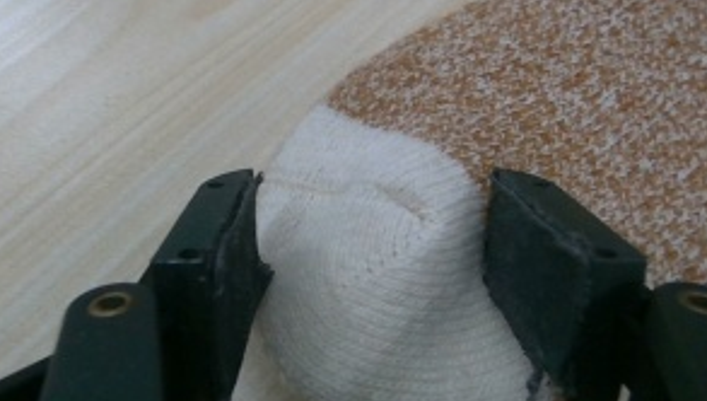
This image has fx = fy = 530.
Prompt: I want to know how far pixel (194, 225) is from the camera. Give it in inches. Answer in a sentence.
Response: The z-distance from the camera to pixel (194, 225) is 3.0 inches.

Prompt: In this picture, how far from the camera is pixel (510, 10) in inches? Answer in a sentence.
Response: The z-distance from the camera to pixel (510, 10) is 5.5 inches.

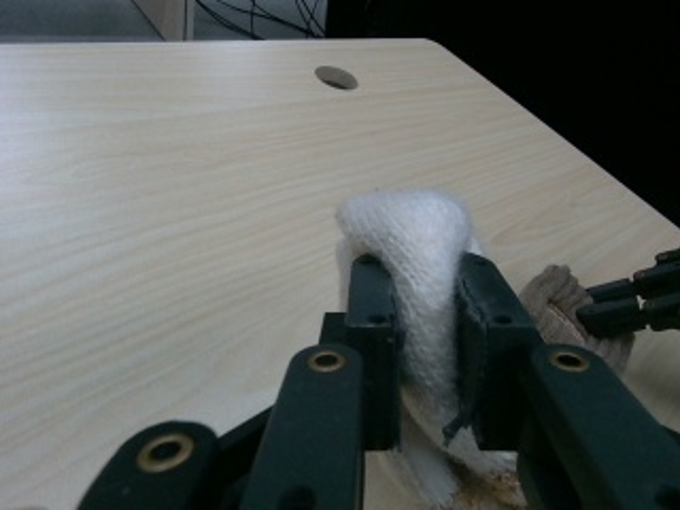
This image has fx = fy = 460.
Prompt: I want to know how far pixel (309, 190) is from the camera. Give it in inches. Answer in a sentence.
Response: The z-distance from the camera to pixel (309, 190) is 14.3 inches.

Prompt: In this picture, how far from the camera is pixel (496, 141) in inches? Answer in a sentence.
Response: The z-distance from the camera to pixel (496, 141) is 20.3 inches.

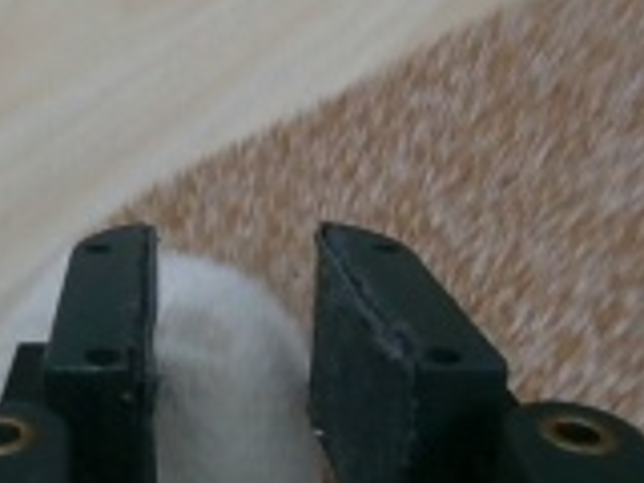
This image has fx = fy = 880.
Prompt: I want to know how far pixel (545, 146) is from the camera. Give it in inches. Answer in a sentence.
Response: The z-distance from the camera to pixel (545, 146) is 6.6 inches.

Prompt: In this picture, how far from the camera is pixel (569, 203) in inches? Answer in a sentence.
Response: The z-distance from the camera to pixel (569, 203) is 6.4 inches.

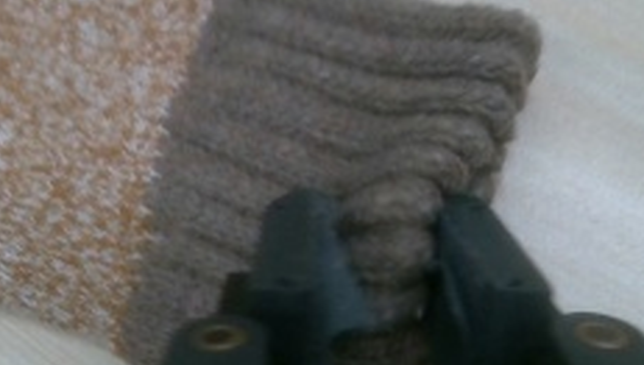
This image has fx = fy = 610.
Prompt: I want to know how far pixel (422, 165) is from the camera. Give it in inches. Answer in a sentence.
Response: The z-distance from the camera to pixel (422, 165) is 3.6 inches.

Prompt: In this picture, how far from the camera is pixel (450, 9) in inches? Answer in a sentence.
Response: The z-distance from the camera to pixel (450, 9) is 4.0 inches.

